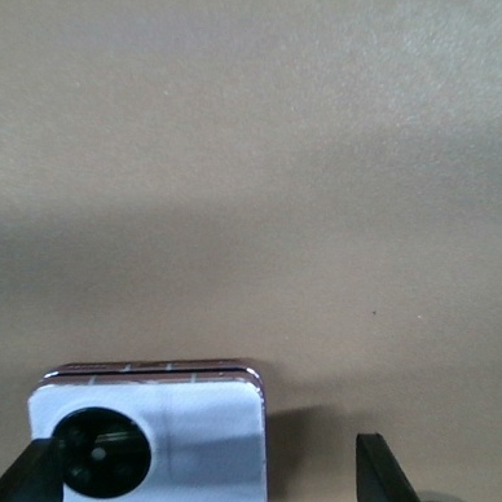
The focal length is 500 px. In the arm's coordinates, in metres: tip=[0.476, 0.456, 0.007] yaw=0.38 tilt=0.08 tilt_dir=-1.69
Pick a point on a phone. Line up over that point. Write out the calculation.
Phone: at (163, 440)
Spot straight below the gripper: (209, 444)
Error right in the image ≈ -0.014 m
Error up in the image ≈ 0.006 m
Image right, in the arm's axes = (cos(yaw), sin(yaw)) = (cos(0.38), sin(0.38)) = (0.929, 0.371)
Image up, in the arm's axes = (-sin(yaw), cos(yaw)) = (-0.371, 0.929)
Move = error right × image right + error up × image up = -0.014 × (0.929, 0.371) + 0.006 × (-0.371, 0.929) = (-0.015, 0.000) m
New position = tip + move = (0.476, 0.456) + (-0.015, 0.000) = (0.461, 0.456) m
Length of the move = √((-0.015)² + 0.000²) = 0.015 m
Lined up before the move (within 0.02 m)? 0.015 < 0.02, so yes
